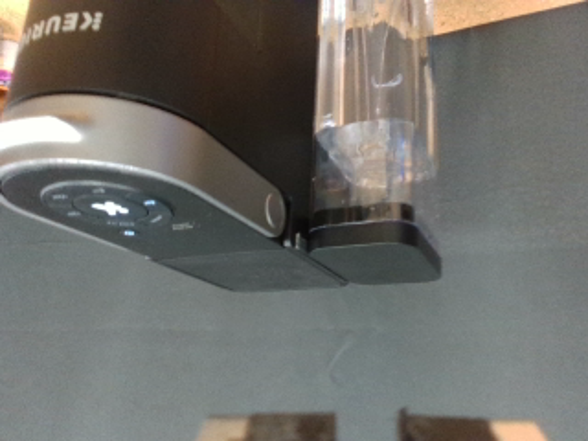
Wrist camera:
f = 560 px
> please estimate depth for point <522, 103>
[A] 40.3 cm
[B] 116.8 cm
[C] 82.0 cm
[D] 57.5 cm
[D] 57.5 cm
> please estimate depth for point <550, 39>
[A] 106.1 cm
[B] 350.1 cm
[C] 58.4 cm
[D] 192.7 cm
[C] 58.4 cm
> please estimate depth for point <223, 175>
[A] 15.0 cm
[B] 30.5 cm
[B] 30.5 cm
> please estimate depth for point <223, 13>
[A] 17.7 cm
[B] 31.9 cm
[B] 31.9 cm
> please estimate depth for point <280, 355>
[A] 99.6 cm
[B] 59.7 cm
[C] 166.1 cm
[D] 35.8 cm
[B] 59.7 cm
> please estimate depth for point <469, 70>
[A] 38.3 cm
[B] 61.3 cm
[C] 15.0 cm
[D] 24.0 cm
[B] 61.3 cm
